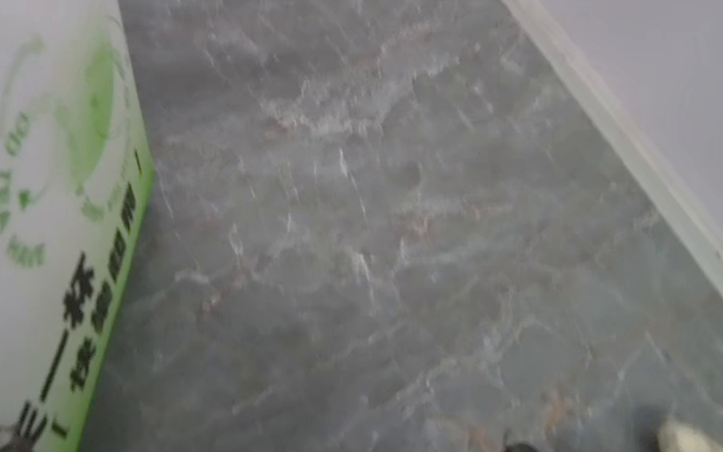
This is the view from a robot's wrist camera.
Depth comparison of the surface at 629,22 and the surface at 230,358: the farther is the surface at 629,22.
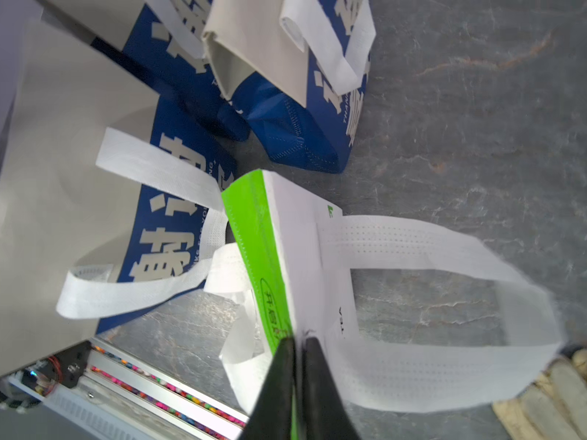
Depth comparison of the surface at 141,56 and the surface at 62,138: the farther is the surface at 141,56.
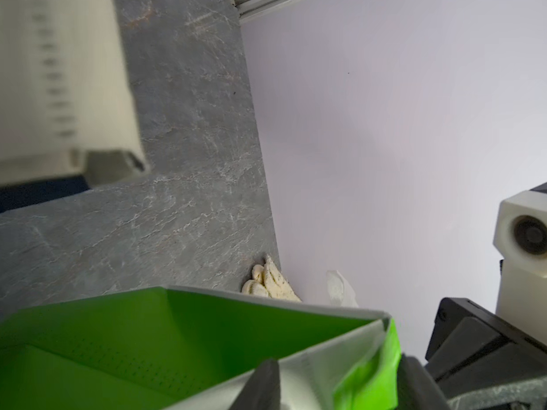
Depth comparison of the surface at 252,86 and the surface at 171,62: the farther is the surface at 252,86.
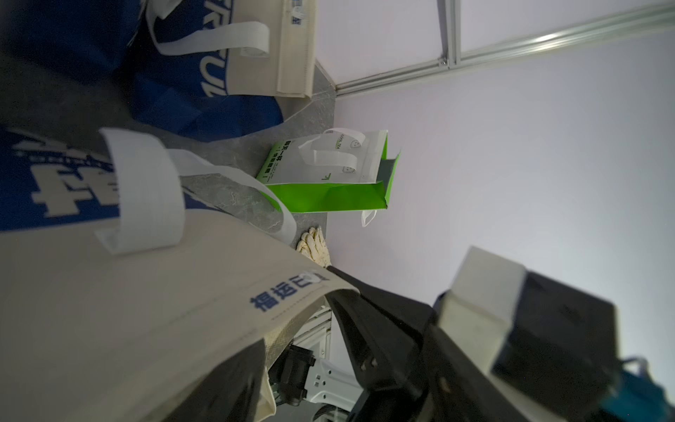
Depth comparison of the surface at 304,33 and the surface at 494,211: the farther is the surface at 494,211.
